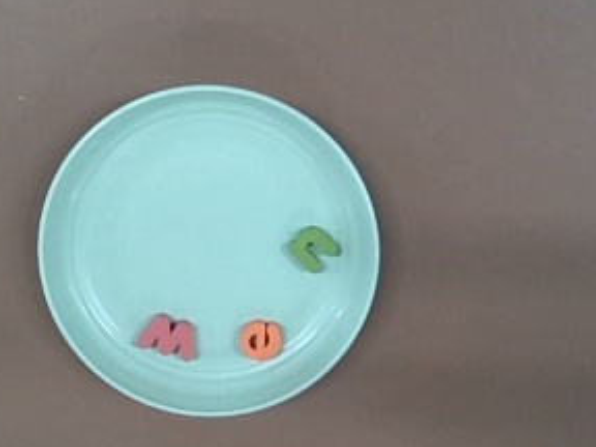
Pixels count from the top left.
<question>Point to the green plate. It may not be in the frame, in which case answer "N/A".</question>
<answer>(187, 199)</answer>
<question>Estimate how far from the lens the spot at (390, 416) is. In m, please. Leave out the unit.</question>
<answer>0.514</answer>
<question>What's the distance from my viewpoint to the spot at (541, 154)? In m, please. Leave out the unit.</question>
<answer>0.486</answer>
